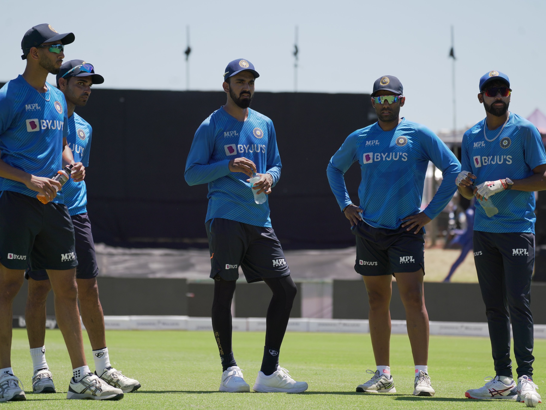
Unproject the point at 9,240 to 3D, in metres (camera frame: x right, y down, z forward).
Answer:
(-1.47, 0.20, 7.39)

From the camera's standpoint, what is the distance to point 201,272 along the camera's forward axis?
26537 millimetres

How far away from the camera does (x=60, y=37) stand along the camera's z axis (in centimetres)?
765

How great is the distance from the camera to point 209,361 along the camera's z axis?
1271 centimetres

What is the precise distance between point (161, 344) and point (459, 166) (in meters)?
8.10

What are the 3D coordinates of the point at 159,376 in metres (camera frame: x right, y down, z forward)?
(-0.86, 1.30, 9.99)

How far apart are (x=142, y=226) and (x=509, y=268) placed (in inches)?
766

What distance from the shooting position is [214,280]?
866 centimetres

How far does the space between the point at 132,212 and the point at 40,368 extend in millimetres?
19119

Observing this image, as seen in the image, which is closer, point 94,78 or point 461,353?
point 94,78

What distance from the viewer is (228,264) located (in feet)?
28.7

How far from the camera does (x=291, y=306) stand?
365 inches

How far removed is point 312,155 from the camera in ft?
89.4

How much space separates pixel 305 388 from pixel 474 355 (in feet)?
22.8

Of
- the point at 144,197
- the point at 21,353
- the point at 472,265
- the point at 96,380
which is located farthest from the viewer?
the point at 472,265

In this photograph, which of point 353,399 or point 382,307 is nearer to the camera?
point 353,399

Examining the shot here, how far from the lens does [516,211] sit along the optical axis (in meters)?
8.67

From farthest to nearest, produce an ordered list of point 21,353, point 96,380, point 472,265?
point 472,265
point 21,353
point 96,380

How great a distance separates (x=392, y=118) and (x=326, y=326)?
1321cm

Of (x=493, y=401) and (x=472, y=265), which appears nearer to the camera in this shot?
(x=493, y=401)

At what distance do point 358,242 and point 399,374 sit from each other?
1934 millimetres

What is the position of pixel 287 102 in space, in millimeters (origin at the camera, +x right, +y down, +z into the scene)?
(299, -2132, 27487)

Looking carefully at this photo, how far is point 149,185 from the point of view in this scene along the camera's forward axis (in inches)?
1083
